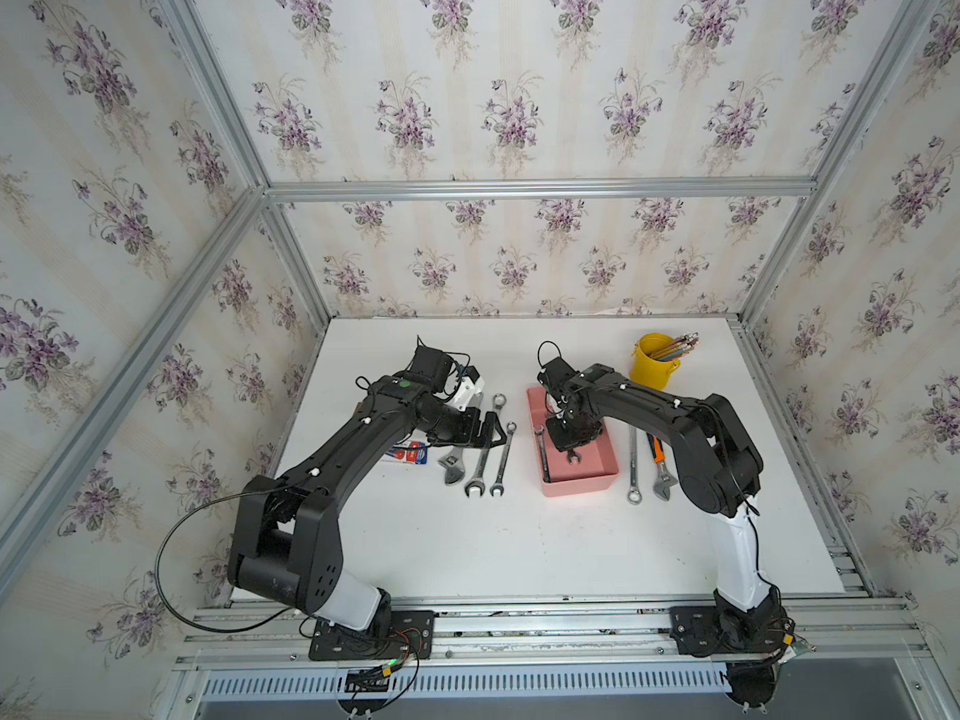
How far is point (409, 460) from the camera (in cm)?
94.1
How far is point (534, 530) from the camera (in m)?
0.87
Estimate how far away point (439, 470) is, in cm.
94.1
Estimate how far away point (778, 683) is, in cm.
70.6
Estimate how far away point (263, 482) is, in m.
0.45
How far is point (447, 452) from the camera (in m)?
0.97
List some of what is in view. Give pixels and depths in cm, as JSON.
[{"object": "colored pencils bunch", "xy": [679, 347], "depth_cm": 96.3}, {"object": "aluminium rail frame", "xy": [487, 649], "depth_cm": 73.4}, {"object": "small circuit board", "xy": [375, 679], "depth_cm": 72.2}]
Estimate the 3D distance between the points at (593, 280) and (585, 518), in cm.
61.9
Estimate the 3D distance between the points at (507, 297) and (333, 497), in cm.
84.4
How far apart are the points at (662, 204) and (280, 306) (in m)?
0.94
